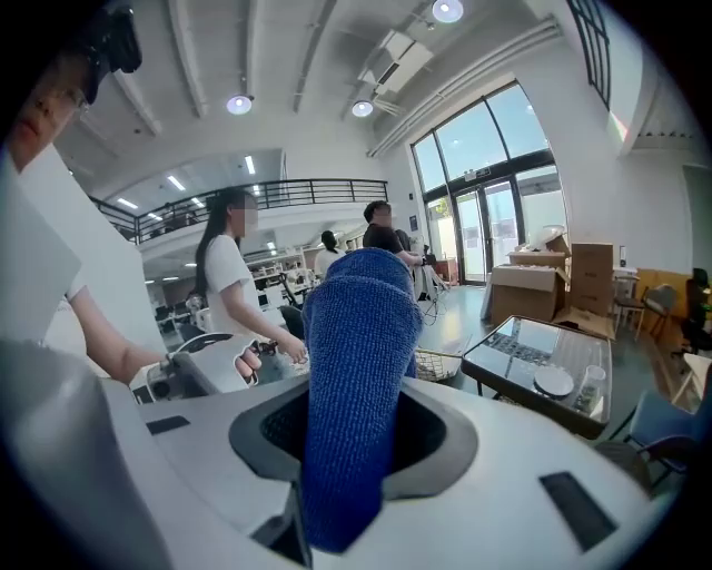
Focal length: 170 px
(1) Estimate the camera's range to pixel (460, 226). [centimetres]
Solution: 394.7 centimetres
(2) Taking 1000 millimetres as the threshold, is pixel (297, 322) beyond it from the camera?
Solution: yep
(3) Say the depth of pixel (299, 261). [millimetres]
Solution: 4581 millimetres
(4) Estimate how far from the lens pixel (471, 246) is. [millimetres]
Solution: 3841 millimetres
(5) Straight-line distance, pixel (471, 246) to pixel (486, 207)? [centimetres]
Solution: 106.7 centimetres
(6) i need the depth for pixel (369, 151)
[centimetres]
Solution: 497.4 centimetres
